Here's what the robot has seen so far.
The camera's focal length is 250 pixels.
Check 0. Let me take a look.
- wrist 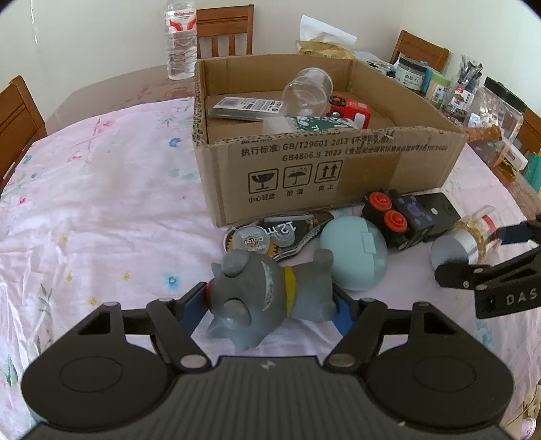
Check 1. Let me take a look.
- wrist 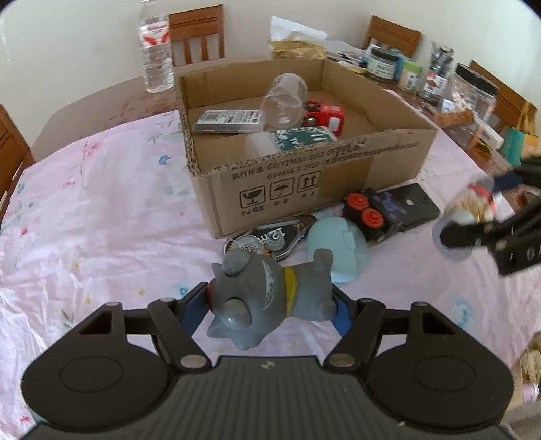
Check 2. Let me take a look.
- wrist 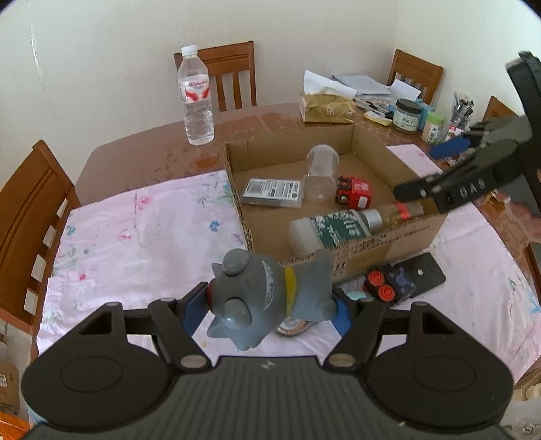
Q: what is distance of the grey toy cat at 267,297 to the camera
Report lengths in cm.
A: 11.7 centimeters
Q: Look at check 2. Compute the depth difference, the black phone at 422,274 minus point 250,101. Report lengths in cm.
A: -91.4 centimeters
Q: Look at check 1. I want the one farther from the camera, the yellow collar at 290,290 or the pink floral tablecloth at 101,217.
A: the pink floral tablecloth
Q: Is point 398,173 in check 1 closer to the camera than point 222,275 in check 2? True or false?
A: false
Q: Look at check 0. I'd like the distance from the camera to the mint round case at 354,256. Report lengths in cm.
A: 15.8 centimeters
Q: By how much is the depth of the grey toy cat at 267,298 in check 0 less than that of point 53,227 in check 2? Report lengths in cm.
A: 29.0 centimeters
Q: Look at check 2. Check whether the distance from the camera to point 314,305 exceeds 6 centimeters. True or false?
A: true
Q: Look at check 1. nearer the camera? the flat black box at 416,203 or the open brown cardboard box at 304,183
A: the open brown cardboard box
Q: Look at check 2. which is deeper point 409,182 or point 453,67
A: point 453,67
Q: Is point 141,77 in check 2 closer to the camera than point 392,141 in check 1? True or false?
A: false
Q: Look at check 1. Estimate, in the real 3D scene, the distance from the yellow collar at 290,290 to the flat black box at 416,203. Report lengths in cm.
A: 19.8 centimeters
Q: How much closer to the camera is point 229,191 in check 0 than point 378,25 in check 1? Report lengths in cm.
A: 84.0 centimeters
